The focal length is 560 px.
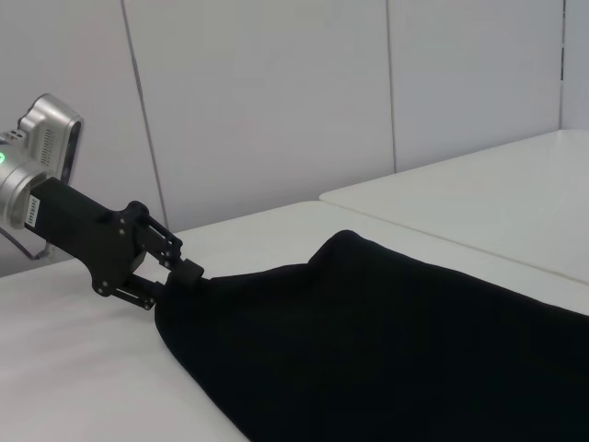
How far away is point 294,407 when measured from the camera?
0.340 metres

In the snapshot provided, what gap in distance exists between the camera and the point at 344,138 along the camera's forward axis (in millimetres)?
898

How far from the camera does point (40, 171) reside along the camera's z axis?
0.468 metres

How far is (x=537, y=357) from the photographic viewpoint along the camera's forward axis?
36.8 centimetres

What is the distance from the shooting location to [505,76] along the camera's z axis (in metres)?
1.019

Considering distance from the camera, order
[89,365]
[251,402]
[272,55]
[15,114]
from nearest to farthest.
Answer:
[251,402], [89,365], [15,114], [272,55]

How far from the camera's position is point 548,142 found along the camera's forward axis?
3.379ft

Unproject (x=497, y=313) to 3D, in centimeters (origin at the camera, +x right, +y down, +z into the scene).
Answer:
(15.2, 7.0, 43.2)

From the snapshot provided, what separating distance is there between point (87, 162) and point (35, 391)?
0.393 metres

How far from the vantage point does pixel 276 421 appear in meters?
0.328

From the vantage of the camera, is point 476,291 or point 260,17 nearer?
point 476,291

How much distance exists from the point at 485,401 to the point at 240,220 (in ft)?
1.610

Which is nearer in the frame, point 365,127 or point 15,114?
point 15,114

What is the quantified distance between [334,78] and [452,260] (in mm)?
419

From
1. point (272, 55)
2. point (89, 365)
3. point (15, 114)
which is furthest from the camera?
point (272, 55)

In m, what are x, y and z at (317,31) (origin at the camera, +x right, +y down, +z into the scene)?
(0.026, -0.282, 0.830)

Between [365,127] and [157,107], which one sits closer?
[157,107]

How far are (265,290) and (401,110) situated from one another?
53.2 centimetres

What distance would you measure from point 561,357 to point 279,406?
7.30 inches

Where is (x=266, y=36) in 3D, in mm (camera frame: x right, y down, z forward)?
(-48, -265, 796)

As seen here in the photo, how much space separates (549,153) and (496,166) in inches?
4.57

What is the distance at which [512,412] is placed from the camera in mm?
319

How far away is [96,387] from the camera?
40.3 centimetres
